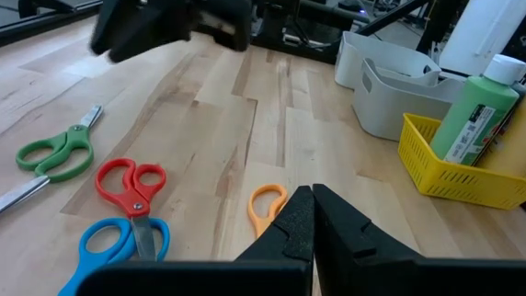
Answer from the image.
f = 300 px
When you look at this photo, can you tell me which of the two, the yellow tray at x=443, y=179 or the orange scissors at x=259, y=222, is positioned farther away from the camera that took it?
the yellow tray
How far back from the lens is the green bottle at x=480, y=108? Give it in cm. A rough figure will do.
~29 cm
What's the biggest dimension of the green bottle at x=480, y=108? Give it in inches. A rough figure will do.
~5 in
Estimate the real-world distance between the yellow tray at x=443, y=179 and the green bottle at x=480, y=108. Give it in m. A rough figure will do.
~0.08 m
